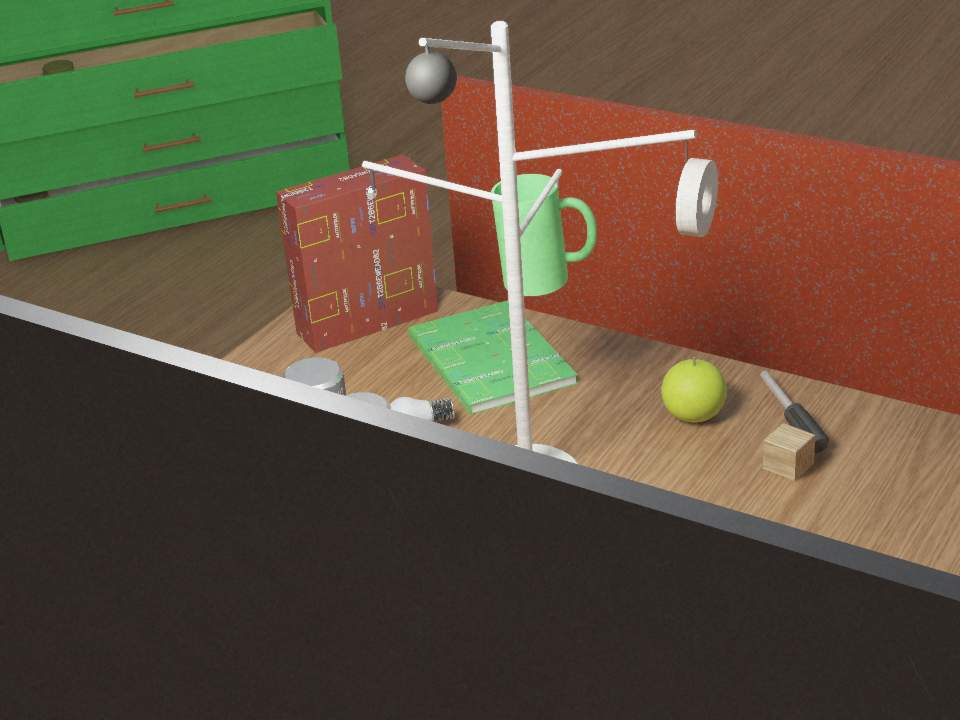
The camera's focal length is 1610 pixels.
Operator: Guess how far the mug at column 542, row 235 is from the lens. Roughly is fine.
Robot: The depth of the mug at column 542, row 235 is 1.7 m.
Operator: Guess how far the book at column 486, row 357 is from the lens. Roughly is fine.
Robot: The depth of the book at column 486, row 357 is 1.9 m.
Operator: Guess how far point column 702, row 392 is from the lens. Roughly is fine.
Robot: The depth of point column 702, row 392 is 1.8 m.
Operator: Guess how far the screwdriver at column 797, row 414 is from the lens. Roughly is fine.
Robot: The depth of the screwdriver at column 797, row 414 is 1.8 m.
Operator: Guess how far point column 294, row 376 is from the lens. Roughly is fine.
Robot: The depth of point column 294, row 376 is 1.7 m.
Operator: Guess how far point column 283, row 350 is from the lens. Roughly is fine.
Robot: The depth of point column 283, row 350 is 2.0 m.
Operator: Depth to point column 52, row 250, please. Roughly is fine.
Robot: The range from the camera to point column 52, row 250 is 3.7 m.
